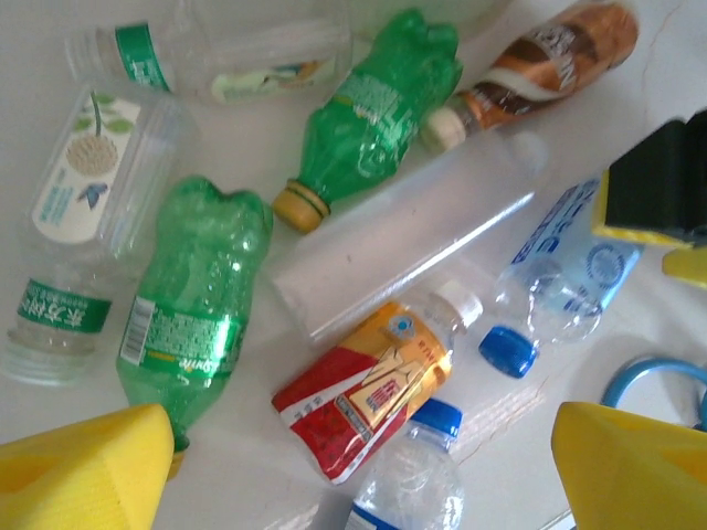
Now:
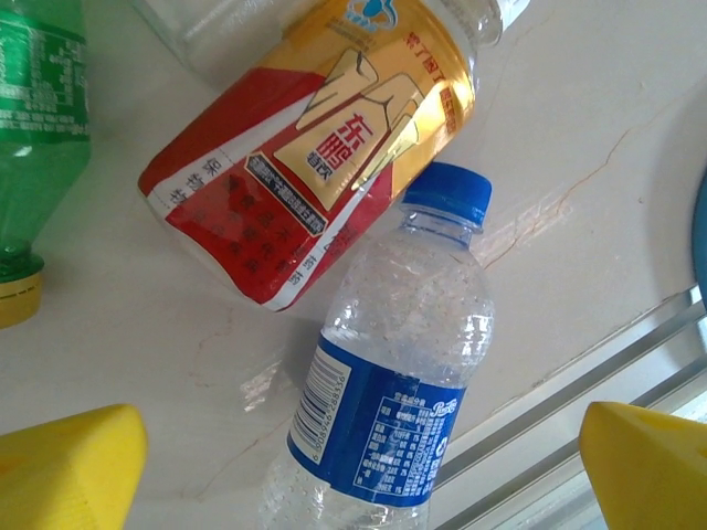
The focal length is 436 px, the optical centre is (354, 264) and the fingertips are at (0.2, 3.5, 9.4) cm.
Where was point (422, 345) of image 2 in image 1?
[419, 515]
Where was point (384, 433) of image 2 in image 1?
out of view
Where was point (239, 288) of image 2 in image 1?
[322, 470]
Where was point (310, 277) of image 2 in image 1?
[359, 465]
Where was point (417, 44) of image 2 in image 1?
[423, 346]
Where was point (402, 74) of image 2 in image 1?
[415, 360]
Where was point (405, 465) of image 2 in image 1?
out of view
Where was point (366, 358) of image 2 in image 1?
[385, 520]
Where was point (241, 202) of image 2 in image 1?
[330, 421]
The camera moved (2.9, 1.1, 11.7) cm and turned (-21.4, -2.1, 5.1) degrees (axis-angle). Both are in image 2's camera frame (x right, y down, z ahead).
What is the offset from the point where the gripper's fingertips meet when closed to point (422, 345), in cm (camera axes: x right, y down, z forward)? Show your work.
Match in image 1: (419, 515)
Lens distortion: small, but the parallax is too slight for a reliable depth
Depth ≈ 13.4 cm
Right of the camera = (x − centre x) × depth / focal length = (422 − 354) × 13.4 / 436 = 2.1 cm
Down from the camera = (y − centre y) × depth / focal length = (345 − 264) × 13.4 / 436 = 2.5 cm
Offset = (right, down, depth) − fingertips = (2.1, 2.5, 13.4) − (0.2, 3.5, 9.4) = (1.9, -1.0, 4.0) cm
Between the fingers? no
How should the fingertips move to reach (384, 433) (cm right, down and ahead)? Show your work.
Match in image 1: out of view, so can't triangulate
Depth ≈ 13.3 cm
Right of the camera = (x − centre x) × depth / focal length = (384 − 354) × 13.3 / 436 = 0.9 cm
Down from the camera = (y − centre y) × depth / focal length = (433 − 264) × 13.3 / 436 = 5.2 cm
Offset = (right, down, depth) − fingertips = (0.9, 5.2, 13.3) − (0.2, 3.5, 9.4) = (0.7, 1.7, 3.9) cm
Between the fingers? no
